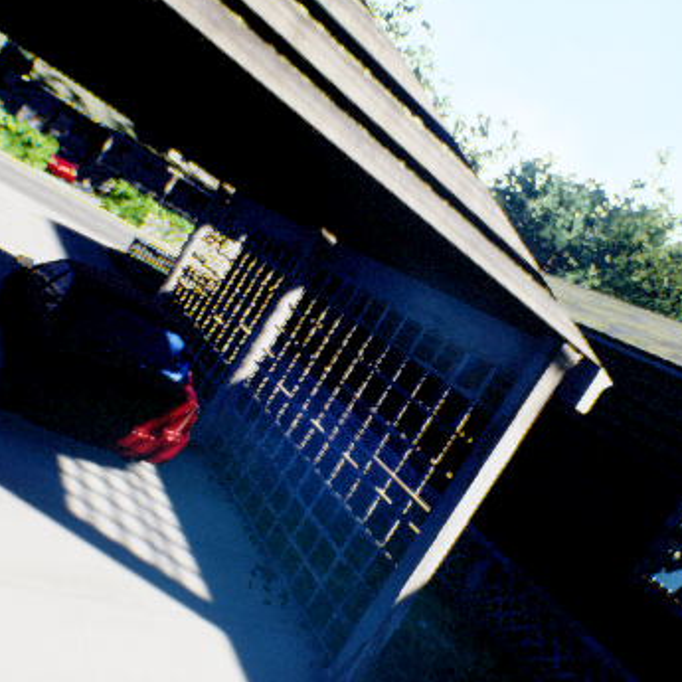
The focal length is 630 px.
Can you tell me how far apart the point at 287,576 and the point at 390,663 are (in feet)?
4.89

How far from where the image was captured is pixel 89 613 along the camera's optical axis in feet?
15.8

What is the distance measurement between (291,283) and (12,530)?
5002 mm

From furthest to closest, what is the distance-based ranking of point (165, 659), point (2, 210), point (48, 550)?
1. point (2, 210)
2. point (48, 550)
3. point (165, 659)

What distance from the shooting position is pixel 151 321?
7.93 metres

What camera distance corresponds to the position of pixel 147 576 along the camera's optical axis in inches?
224

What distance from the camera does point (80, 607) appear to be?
4822mm

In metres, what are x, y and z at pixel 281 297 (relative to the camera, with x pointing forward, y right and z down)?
(9.27, -0.80, -0.59)

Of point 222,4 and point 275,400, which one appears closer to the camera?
point 222,4

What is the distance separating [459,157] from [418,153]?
31 centimetres

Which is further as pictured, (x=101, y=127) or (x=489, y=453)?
(x=101, y=127)

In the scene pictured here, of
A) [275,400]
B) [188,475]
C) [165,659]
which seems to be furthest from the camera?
[275,400]

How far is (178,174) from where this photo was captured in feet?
166

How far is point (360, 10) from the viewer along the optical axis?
3.40m

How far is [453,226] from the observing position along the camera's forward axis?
4.09 metres

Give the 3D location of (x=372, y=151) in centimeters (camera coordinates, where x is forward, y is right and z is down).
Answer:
(368, 20, -106)

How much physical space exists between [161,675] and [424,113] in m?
4.25

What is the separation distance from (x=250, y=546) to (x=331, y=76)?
557cm

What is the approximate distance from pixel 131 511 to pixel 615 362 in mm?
6959

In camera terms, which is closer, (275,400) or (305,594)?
(305,594)

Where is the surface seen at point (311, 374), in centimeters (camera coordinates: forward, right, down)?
(1534, -64, 87)

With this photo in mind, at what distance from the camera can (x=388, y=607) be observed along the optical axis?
5316 millimetres

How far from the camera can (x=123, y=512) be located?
6.53 m
